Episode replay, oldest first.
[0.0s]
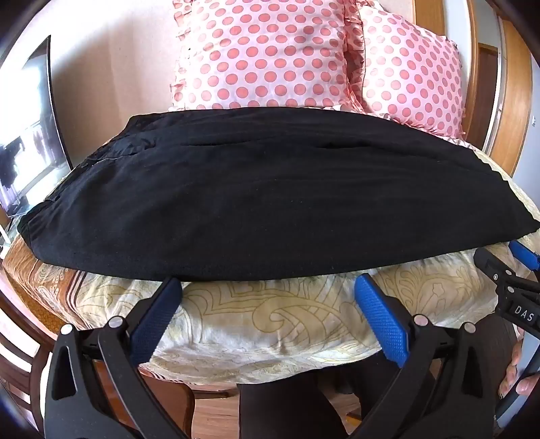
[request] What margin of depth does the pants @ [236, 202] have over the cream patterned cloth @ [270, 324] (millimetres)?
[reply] Around 68 millimeters
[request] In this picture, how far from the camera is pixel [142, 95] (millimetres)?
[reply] Around 503 millimeters
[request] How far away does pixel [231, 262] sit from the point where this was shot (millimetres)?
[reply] Around 122 millimeters
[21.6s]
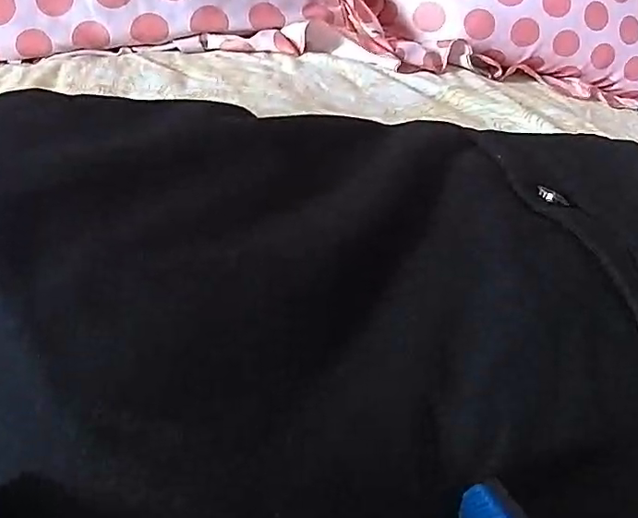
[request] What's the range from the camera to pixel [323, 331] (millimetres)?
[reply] Around 135 millimeters
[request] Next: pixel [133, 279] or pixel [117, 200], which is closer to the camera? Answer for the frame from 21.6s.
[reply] Pixel [133, 279]
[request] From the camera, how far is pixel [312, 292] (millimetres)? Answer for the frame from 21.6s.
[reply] Around 141 millimeters
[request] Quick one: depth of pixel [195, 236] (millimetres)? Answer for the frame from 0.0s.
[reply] Around 139 millimeters
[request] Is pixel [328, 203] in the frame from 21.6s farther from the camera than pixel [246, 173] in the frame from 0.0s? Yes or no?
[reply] No
